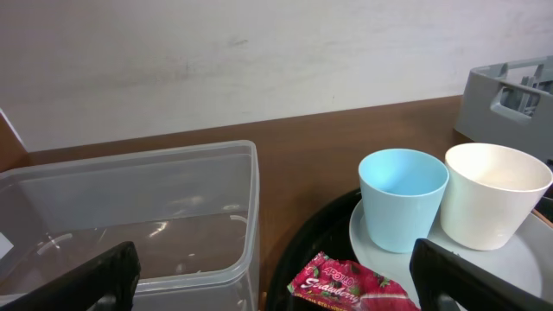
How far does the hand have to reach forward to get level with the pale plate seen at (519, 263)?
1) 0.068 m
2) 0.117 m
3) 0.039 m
2) 0.117 m
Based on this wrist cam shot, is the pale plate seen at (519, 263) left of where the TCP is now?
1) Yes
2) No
2) No
